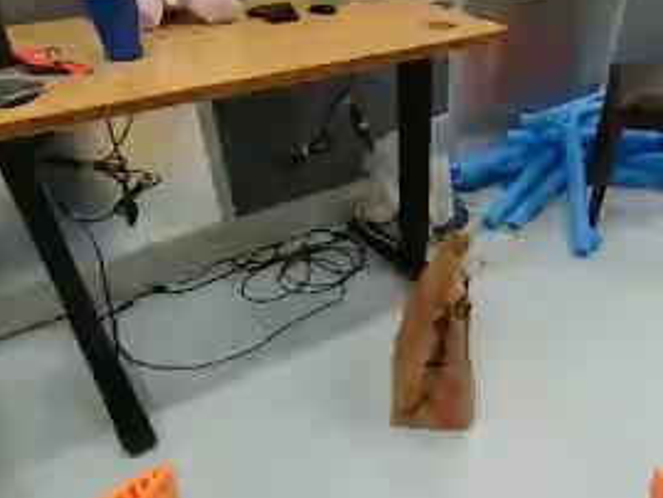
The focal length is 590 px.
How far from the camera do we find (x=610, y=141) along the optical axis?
1.787 metres

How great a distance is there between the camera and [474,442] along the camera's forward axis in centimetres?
121.8

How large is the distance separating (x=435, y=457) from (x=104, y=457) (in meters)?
0.714

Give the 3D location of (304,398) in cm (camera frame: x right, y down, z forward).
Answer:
(-6.8, 35.6, 138.7)

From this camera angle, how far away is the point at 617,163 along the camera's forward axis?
2.232m

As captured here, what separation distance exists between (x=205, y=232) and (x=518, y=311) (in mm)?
954

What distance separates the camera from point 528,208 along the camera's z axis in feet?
6.721

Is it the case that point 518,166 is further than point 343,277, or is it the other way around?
point 518,166

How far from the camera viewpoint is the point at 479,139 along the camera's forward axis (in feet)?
7.491

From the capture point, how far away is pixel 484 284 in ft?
5.697

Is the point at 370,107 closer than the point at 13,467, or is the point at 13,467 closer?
the point at 13,467

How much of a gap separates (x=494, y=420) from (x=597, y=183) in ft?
3.171

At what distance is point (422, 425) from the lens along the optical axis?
126.8 centimetres

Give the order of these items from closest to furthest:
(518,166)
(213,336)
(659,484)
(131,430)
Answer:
(659,484) → (131,430) → (213,336) → (518,166)

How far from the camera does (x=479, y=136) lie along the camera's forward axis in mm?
2278

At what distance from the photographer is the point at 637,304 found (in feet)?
5.254

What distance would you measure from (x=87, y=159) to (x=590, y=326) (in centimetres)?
132.0

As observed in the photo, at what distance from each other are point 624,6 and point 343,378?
194.4 centimetres

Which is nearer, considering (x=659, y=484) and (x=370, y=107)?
(x=659, y=484)

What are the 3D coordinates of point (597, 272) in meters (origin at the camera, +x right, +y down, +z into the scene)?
(0.814, 0.068, 1.748)

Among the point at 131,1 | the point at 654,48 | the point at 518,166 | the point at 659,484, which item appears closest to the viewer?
the point at 659,484

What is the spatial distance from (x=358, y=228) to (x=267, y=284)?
38.8 cm

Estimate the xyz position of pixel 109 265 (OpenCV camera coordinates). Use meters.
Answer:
(-0.612, 0.059, 1.762)
